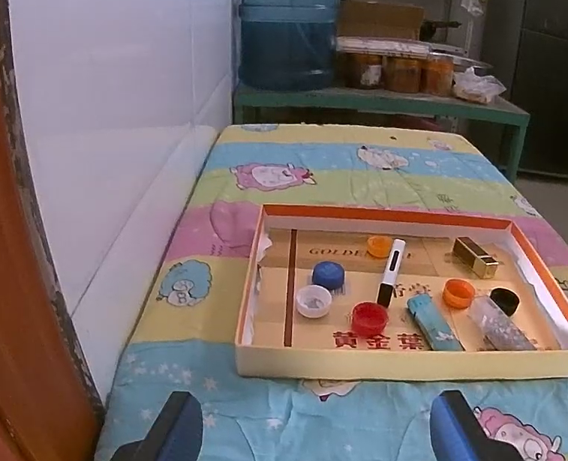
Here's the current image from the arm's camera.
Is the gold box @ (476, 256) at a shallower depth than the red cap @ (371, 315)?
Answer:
no
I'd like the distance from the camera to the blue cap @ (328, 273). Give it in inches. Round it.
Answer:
17 inches
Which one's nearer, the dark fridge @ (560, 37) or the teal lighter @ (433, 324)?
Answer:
the teal lighter
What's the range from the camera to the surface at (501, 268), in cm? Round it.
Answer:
46 centimeters
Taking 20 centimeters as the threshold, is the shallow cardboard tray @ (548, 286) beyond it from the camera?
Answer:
yes
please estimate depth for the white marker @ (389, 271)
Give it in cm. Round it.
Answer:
41 centimeters
